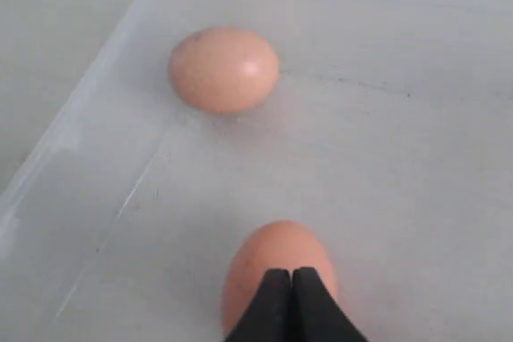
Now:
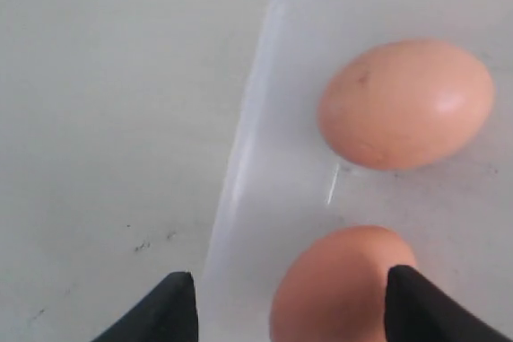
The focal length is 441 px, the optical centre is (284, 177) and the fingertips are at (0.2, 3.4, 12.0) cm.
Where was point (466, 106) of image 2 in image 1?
[257, 72]
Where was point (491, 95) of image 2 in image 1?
[276, 72]
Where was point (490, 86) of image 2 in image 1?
[275, 65]
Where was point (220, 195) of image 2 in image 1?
[61, 106]
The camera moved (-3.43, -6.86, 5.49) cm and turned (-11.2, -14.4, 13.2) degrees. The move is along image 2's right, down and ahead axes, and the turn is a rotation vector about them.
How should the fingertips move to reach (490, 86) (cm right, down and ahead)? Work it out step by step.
In image 1: (275, 65)
Lens distortion: small
Without the rotation = (275, 65) rotated by (11.2, 14.4, -13.2) degrees = (352, -44)
Disparity in x = 352 − 490 = -138 px
Pixels from centre = 352 − 284 = 68 px
Depth = (focal length × move right − pixels from centre × move ahead) ÷ disparity = (441 × (-3.43) − 68 × 5.49) ÷ (-138) = (-1512.63 − 373.32) ÷ (-138) = -1885.95 ÷ (-138) = 13.7 cm
Right of the camera = (x − centre x) × depth ÷ focal length = (490 − 284) × 13.7 ÷ 441 = 6.4 cm
Down from the camera = (y − centre y) × depth ÷ focal length = (86 − 177) × 13.7 ÷ 441 = -2.8 cm
From the fingertips = (right, down, depth) − fingertips = (6.4, -2.8, 13.7) − (0.2, 3.4, 12.0) = (6.2, -6.2, 1.7) cm
If I closed now, would that point be between the fingertips? no
